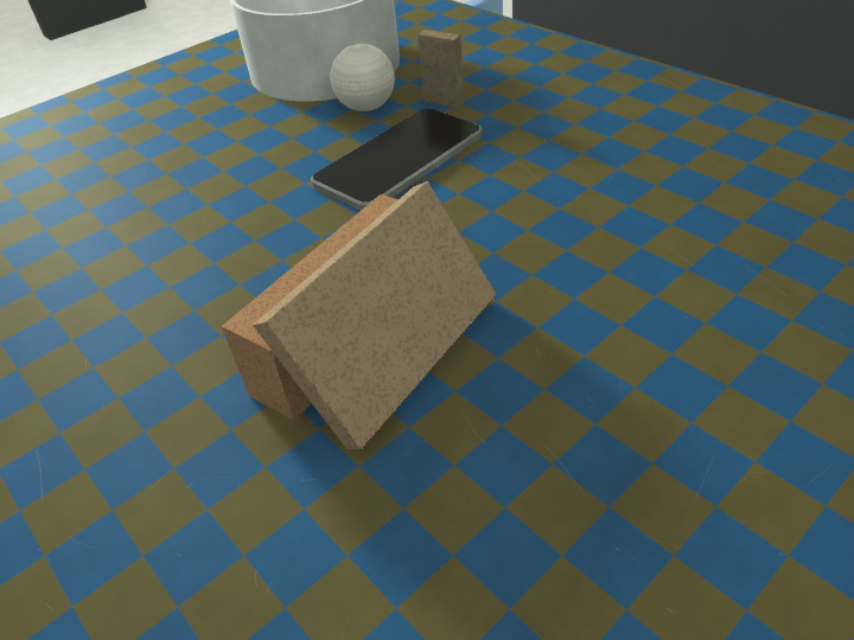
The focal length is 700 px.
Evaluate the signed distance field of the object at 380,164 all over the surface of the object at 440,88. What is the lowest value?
2.0 cm

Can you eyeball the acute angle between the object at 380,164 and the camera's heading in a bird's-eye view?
46°

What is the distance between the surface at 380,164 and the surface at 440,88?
11.8 cm

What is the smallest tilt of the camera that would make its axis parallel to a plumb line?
47°

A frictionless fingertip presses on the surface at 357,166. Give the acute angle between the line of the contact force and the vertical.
0°

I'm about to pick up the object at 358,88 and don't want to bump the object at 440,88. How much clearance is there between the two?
2.4 cm

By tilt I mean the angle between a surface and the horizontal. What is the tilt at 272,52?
90°

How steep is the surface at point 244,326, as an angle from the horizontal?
0°

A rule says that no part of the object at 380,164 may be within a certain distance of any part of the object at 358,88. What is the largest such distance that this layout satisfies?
3.0 cm

